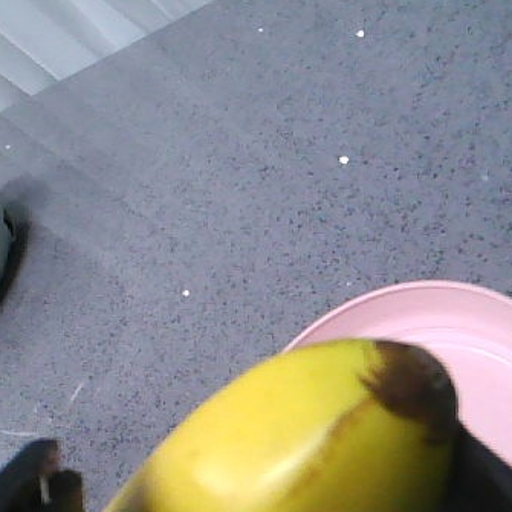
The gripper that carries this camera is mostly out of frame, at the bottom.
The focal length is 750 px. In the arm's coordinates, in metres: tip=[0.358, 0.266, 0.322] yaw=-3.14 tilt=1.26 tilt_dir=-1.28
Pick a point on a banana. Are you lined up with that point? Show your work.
Banana: at (292, 492)
Going straight down, the gripper lands at: (254, 491)
Gap right in the picture ≈ 0.016 m
Gap up in the picture ≈ -0.011 m
Picture right, in the arm's axes = (cos(yaw), sin(yaw)) = (cos(-3.14), sin(-3.14)) = (-1.000, -0.002)
Picture up, in the arm's axes = (-sin(yaw), cos(yaw)) = (0.002, -1.000)
Move = gap right × picture right + gap up × picture up = 0.016 × (-1.000, -0.002) + (-0.011) × (0.002, -1.000) = (-0.016, 0.011) m
Goal = tip + move = (0.358, 0.266) + (-0.016, 0.011) = (0.342, 0.277) m
Distance to move = √((-0.016)² + 0.011²) = 0.019 m
Lined up (within 0.02 m)? 0.019 < 0.02, so yes
